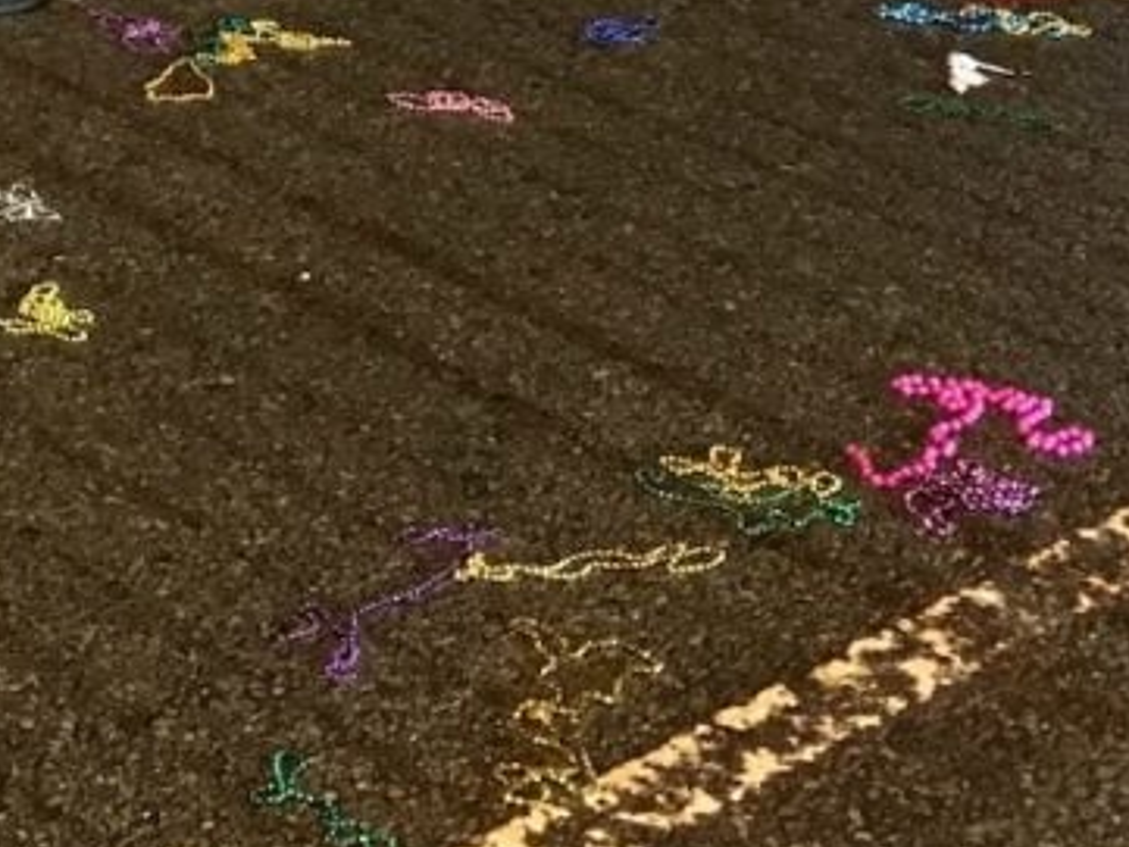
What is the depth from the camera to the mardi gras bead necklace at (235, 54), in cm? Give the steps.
Edge pixels: (150, 104), (337, 34)
Actual size across the view: about 37.1 cm
Size in pixels = sqrt((337 - 150)^2 + (104 - 34)^2) = 200 px
Focal length: about 3360 px
Distance = focal length * actual size / size in pixels = 3360 * 37.1 / 200 = 623.3 cm
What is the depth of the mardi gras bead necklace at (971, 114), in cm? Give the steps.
Edge pixels: (902, 105), (1058, 120)
Actual size across the view: about 28.3 cm
Size in pixels = sqrt((1058 - 902)^2 + (120 - 105)^2) = 157 px
Distance = focal length * actual size / size in pixels = 3360 * 28.3 / 157 = 605.7 cm
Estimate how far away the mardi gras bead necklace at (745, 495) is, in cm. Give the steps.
Edge pixels: (654, 470), (859, 516)
Actual size across the view: about 28.6 cm
Size in pixels = sqrt((859 - 654)^2 + (516 - 470)^2) = 210 px
Distance = focal length * actual size / size in pixels = 3360 * 28.6 / 210 = 457.6 cm
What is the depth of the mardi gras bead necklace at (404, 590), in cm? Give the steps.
Edge pixels: (316, 675), (474, 527)
Actual size across the view: about 27.0 cm
Size in pixels = sqrt((474 - 316)^2 + (675 - 527)^2) = 216 px
Distance = focal length * actual size / size in pixels = 3360 * 27.0 / 216 = 420.0 cm
